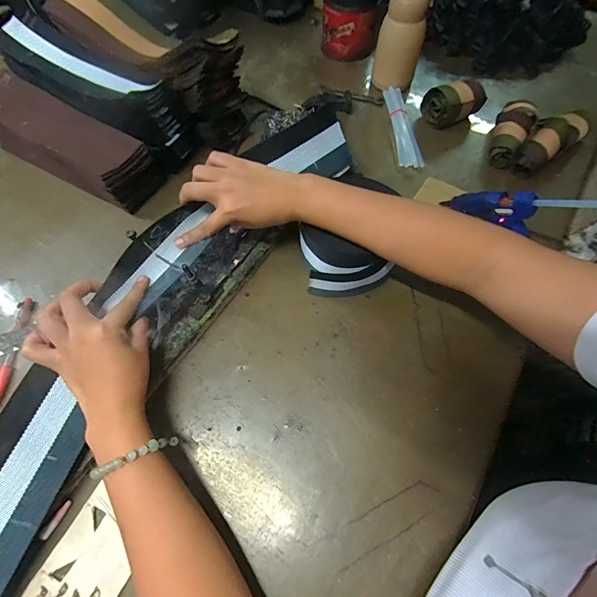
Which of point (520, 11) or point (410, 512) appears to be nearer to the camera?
point (410, 512)

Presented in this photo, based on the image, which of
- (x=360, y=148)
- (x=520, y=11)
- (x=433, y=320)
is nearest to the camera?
(x=433, y=320)

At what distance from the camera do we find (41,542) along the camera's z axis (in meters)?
0.313

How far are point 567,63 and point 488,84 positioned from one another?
20.3 cm

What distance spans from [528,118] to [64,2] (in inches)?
28.19

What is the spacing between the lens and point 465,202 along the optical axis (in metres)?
0.442

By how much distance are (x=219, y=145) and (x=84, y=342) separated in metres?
0.368

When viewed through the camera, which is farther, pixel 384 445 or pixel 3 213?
pixel 3 213

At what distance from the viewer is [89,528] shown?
32.3 cm

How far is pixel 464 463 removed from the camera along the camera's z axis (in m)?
0.341

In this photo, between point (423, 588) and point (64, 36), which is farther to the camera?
point (64, 36)

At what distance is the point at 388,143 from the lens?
56.0cm

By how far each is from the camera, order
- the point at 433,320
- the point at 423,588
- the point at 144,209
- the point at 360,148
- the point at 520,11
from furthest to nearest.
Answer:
1. the point at 520,11
2. the point at 360,148
3. the point at 144,209
4. the point at 433,320
5. the point at 423,588

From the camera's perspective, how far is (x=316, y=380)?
388 millimetres

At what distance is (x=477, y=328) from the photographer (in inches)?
16.16

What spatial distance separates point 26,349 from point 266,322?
0.776 ft

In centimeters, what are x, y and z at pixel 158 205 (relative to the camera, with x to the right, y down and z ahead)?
(-20.9, -13.8, 50.0)

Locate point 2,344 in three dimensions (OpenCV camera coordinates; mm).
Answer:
(-312, 48, 354)

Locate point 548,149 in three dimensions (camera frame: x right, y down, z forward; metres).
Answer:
(0.368, -0.219, 0.493)

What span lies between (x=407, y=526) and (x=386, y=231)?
288 mm

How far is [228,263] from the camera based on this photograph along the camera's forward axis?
436mm

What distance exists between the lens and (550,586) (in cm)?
20.6

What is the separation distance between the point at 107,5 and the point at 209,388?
588 mm
